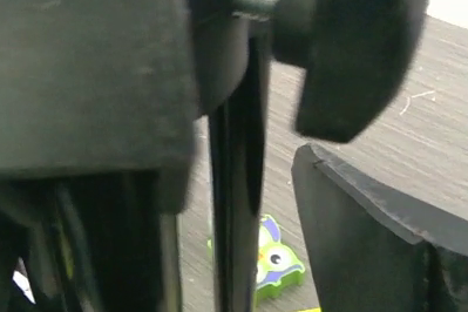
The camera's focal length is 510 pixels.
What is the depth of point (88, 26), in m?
0.064
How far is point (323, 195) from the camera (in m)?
0.123
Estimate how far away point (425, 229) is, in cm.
8.2
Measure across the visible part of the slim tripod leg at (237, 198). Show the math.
Real span ≈ 1.2 cm
Edges: (213, 197), (260, 200)
Apparent span = √((260 - 213)² + (200 - 197)²) = 47 px
